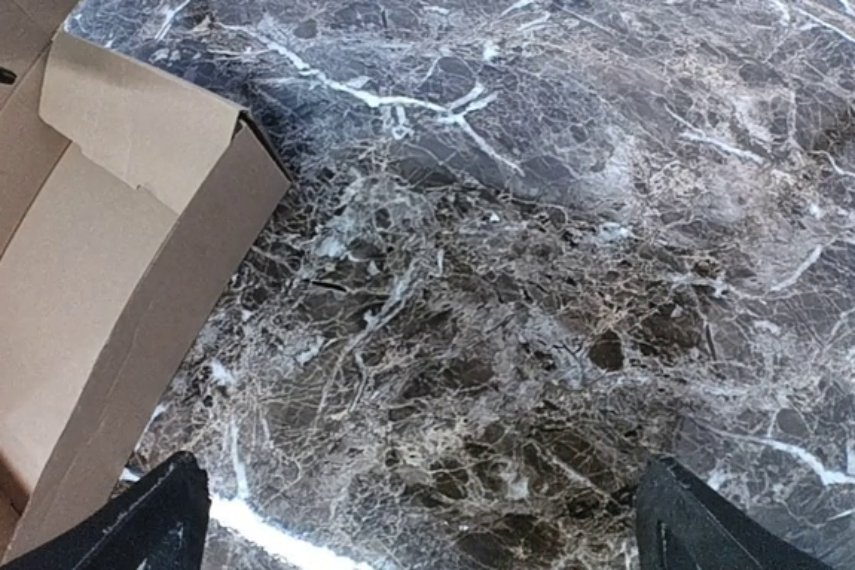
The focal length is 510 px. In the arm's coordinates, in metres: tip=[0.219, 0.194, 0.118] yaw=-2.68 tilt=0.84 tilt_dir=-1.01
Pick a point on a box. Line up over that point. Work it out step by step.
Box: at (97, 209)
Spot straight below the gripper: (454, 461)
Offset right in the picture ≈ -0.211 m
Offset up in the picture ≈ 0.127 m
Picture right, in the arm's axes = (cos(yaw), sin(yaw)) = (cos(-2.68), sin(-2.68)) = (-0.895, -0.445)
Picture up, in the arm's axes = (-sin(yaw), cos(yaw)) = (0.445, -0.895)
Move = offset right × picture right + offset up × picture up = -0.211 × (-0.895, -0.445) + 0.127 × (0.445, -0.895) = (0.245, -0.020) m
Target = tip + move = (0.219, 0.194) + (0.245, -0.020) = (0.464, 0.174) m
Distance to move = √(0.245² + (-0.020)²) = 0.246 m
Lined up to begin with (within 0.02 m)? 0.246 ≥ 0.02, so no
